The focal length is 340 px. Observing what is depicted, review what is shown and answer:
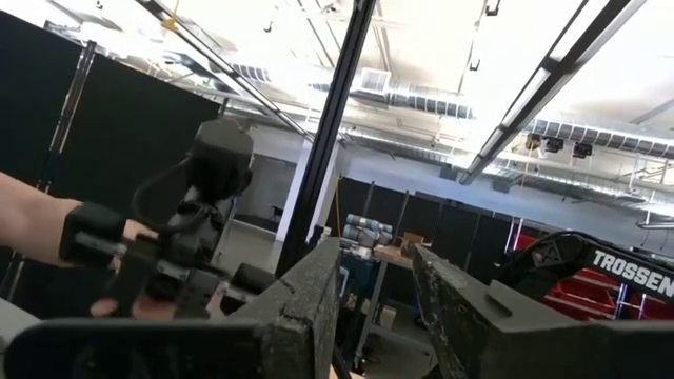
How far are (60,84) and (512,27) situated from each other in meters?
3.19

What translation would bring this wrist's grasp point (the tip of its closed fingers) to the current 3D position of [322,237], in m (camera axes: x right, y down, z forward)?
(-0.157, 0.384, 2.903)

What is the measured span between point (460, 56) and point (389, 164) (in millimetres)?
2076

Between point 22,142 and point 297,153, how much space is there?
3.49 m

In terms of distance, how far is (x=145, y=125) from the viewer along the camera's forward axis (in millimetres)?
2304

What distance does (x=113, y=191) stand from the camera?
2229 mm

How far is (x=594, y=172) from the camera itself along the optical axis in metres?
3.92

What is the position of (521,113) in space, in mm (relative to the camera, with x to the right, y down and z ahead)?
(1312, -566, 2434)

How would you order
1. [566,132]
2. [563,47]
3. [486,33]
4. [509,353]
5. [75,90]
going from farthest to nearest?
[566,132]
[486,33]
[75,90]
[563,47]
[509,353]

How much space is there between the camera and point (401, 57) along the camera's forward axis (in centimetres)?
352.1

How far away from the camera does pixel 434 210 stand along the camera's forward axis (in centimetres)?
427.6

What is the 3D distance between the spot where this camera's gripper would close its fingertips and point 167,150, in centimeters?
257.2

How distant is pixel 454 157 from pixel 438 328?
4.83 metres

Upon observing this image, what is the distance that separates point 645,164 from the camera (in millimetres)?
3764

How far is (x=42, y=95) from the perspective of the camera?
6.638 ft

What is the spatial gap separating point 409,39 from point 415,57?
274mm

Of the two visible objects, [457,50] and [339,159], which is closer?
[457,50]

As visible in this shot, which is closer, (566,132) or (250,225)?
(566,132)

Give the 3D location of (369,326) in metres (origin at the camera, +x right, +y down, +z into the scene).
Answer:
(0.249, 1.132, 2.846)

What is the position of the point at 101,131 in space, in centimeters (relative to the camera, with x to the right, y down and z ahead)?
(-155.3, -39.7, 220.2)

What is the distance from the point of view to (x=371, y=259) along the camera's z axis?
2820 mm

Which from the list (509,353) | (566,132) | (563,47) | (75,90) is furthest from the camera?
(566,132)

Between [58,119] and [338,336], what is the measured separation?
2561 mm

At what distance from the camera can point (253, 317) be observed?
2.32 inches

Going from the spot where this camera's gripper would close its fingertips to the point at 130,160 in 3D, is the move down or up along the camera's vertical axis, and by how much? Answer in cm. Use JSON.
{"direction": "up", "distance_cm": 22.9}

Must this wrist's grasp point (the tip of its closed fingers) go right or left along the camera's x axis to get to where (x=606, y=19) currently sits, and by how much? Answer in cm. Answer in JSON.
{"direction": "right", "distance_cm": 108.0}

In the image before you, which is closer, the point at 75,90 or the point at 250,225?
the point at 75,90
